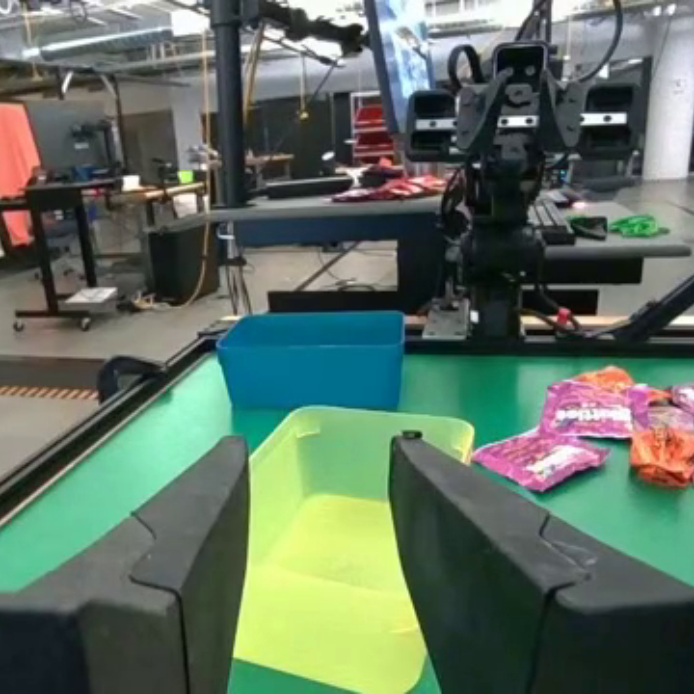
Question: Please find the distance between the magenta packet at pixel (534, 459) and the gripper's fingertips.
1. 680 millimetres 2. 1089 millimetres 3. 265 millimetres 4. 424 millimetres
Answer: 4. 424 millimetres

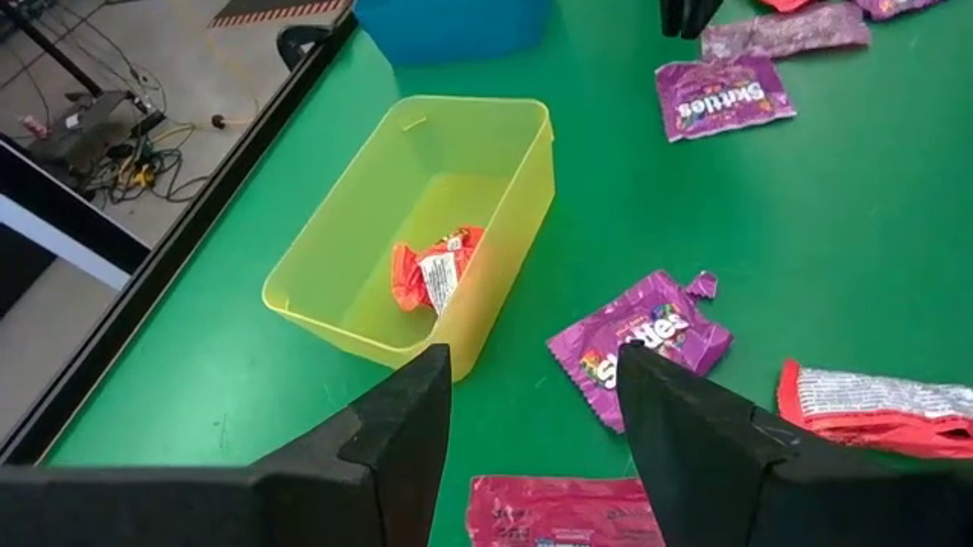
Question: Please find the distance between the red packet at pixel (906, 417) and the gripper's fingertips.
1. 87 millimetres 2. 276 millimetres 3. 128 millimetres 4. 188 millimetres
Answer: 4. 188 millimetres

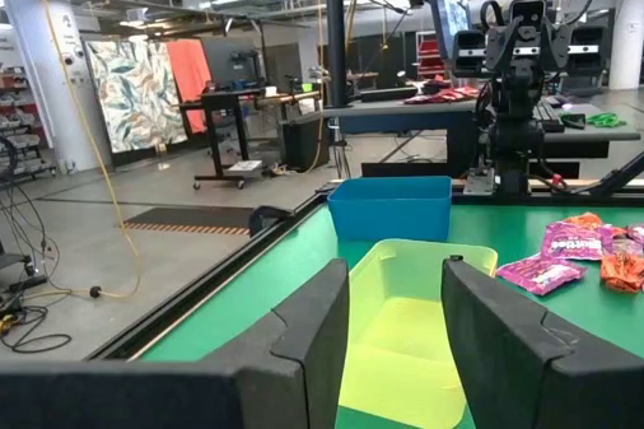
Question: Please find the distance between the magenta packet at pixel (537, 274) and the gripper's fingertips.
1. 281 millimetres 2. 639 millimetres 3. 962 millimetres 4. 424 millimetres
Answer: 4. 424 millimetres

